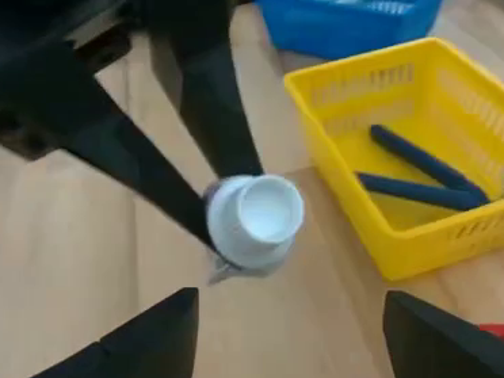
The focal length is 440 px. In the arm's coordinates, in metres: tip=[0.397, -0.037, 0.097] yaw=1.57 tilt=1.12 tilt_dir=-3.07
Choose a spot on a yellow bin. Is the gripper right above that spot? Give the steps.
Yellow bin: pixel (412, 87)
Going straight down, the gripper lands at: (302, 305)
Gap right in the image ≈ 0.087 m
Gap up in the image ≈ 0.227 m
Image right, in the arm's axes = (cos(yaw), sin(yaw)) = (cos(1.57), sin(1.57)) = (0.001, 1.000)
Image up, in the arm's axes = (-sin(yaw), cos(yaw)) = (-1.000, 0.001)
Move = gap right × image right + gap up × image up = 0.087 × (0.001, 1.000) + 0.227 × (-1.000, 0.001) = (-0.227, 0.087) m
New position = tip + move = (0.397, -0.037) + (-0.227, 0.087) = (0.170, 0.050) m
Distance to move = √((-0.227)² + 0.087²) = 0.243 m
Lined up (within 0.02 m)? 0.243 ≥ 0.02, so no
